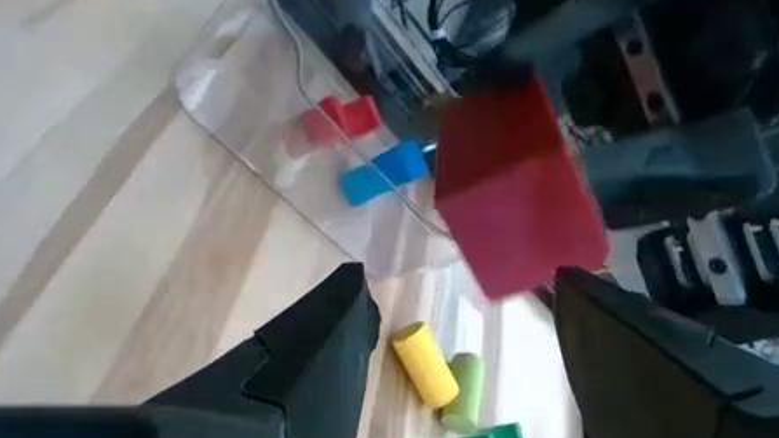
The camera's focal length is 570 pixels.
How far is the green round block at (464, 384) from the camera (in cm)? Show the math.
True size ~ 6.2 cm
Endpoints: (457, 431), (470, 353)
Apparent size = sqrt((470 - 457)**2 + (431 - 353)**2) = 79 px
Distance = focal length * true size / apparent size = 570 * 6.2 / 79 = 44.7 cm
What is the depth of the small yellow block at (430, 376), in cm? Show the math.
True size ~ 6.8 cm
Endpoints: (406, 326), (445, 406)
Apparent size = sqrt((445 - 406)**2 + (406 - 326)**2) = 89 px
Distance = focal length * true size / apparent size = 570 * 6.8 / 89 = 43.6 cm
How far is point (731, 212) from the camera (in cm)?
19.0
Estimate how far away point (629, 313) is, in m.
0.082
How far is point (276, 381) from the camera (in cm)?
6.3
